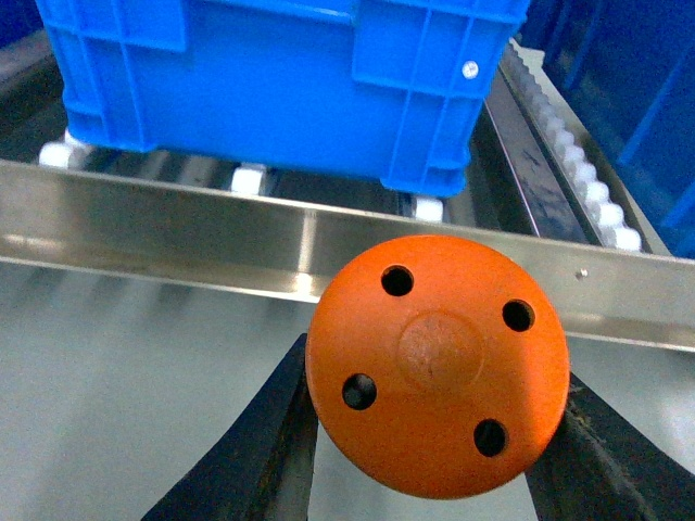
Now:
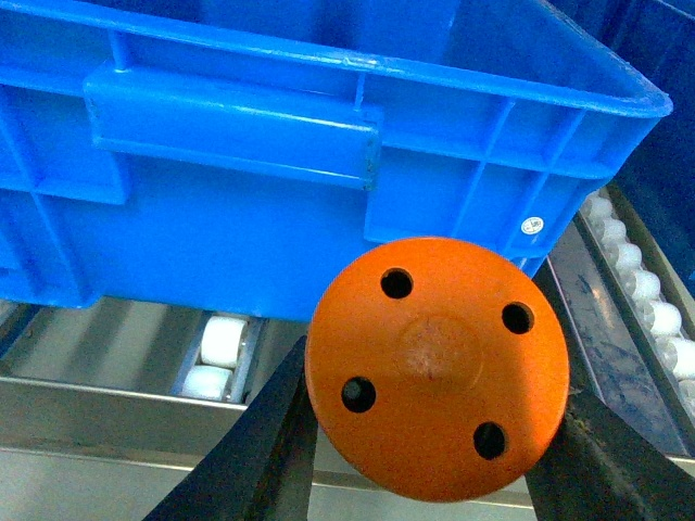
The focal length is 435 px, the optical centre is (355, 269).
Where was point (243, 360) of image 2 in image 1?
[268, 197]
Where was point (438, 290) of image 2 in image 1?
moved
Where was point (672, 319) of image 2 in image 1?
[599, 195]
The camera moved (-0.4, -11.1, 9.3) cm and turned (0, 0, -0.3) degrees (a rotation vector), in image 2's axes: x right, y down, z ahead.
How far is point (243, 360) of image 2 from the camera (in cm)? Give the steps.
Same point in image 1: (268, 197)
Lens distortion: small
Corrected for the turn = (268, 197) rotated by (0, 0, 0.3) degrees = (268, 197)
Shift in y = 197 - 360 = -163 px
Pixels from centre = 197 - 269 = -72 px
Depth = (focal length * move down - pixels from centre * move ahead) / shift = (435 * (-11.1) - (-72) * 9.3) / (-163) = (-4828.5 - (-669.6)) / (-163) = -4158.9 / (-163) = 25.5 cm
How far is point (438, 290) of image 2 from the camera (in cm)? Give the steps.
Same point in image 1: it moved, so can't triangulate
Depth ≈ 7.5 cm
